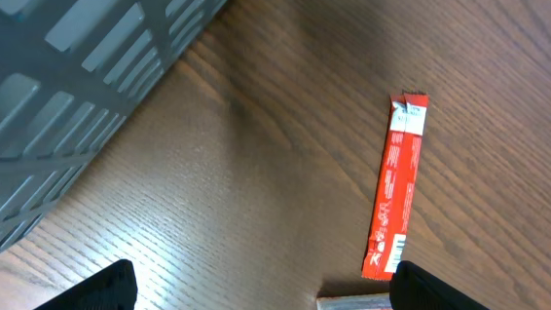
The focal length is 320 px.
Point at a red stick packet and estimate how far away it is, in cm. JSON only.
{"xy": [409, 103], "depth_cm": 26.3}
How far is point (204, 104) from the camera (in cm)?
24.6
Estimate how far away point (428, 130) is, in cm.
27.2
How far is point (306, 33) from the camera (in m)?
0.257
